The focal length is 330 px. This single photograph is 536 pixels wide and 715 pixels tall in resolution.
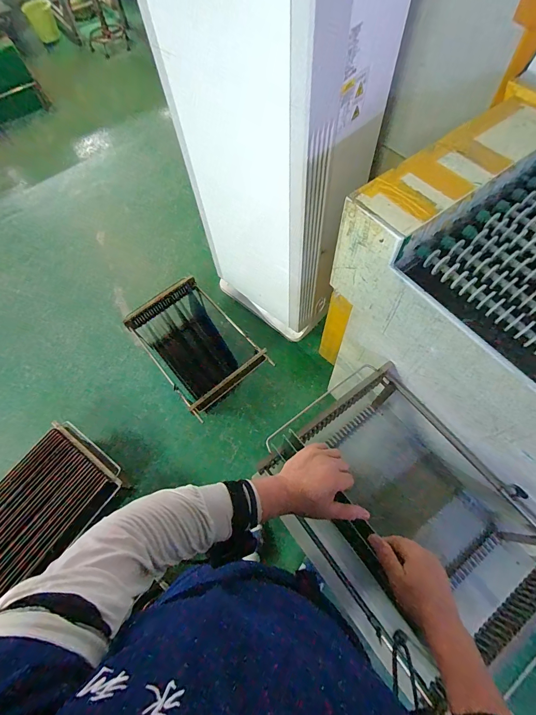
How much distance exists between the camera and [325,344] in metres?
1.550

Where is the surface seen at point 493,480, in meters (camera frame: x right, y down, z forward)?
(0.528, 0.289, 0.773)

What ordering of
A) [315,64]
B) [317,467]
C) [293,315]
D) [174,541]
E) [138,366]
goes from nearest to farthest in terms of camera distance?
[174,541] < [317,467] < [315,64] < [293,315] < [138,366]

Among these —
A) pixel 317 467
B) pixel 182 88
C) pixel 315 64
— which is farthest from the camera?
pixel 182 88

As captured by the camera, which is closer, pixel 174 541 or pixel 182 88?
pixel 174 541

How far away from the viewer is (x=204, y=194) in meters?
1.340

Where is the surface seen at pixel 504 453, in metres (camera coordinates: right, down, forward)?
(0.495, 0.201, 0.690)

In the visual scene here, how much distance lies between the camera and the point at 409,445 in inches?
38.68

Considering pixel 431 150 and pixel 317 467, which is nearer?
pixel 317 467

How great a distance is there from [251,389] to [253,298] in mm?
487

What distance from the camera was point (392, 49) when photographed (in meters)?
0.810

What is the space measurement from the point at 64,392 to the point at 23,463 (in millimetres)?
512

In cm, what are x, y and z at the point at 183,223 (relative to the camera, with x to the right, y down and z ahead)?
(-53.2, -84.9, 208.8)

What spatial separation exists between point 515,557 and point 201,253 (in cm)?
194.3

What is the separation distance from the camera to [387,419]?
101.0 centimetres

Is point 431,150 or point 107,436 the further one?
point 107,436

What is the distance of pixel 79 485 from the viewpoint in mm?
1331

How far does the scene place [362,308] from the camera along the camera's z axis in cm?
79.9

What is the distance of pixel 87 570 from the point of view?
298 mm

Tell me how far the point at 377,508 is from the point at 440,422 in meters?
0.325

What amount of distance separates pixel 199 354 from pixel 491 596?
1.486 m

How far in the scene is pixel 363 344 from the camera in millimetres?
933

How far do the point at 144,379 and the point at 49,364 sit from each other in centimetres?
56.6
